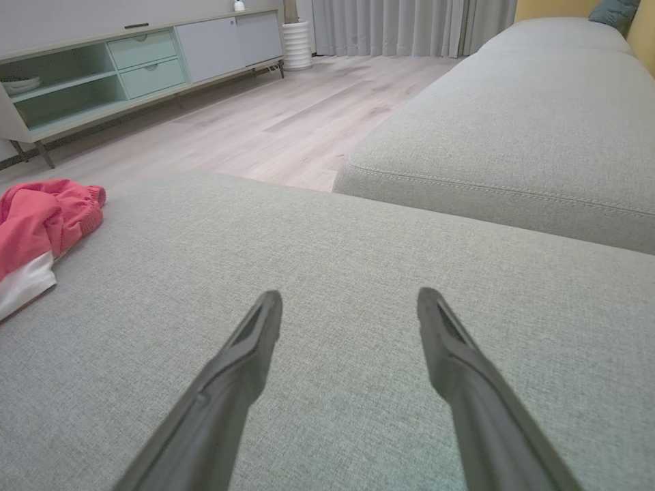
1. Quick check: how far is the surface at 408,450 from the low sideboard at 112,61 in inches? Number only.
93.0
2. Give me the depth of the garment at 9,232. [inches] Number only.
11.3
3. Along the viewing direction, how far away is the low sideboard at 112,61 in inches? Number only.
74.3
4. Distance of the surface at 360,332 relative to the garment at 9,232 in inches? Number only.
12.1
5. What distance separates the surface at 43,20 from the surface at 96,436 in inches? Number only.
98.6
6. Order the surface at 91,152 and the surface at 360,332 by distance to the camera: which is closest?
surface at 360,332
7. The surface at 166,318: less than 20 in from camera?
Yes
